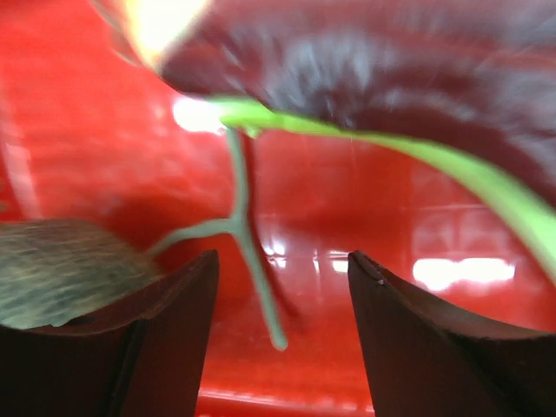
| sensor-to-point at (60, 117) distance | 183 mm. |
| depth to the point at (196, 115) | 164 mm. |
| line length the point at (196, 115) to the point at (60, 117) | 82 mm. |
| the point at (451, 204) depth value | 149 mm. |
| the point at (356, 272) z distance from camera | 132 mm. |
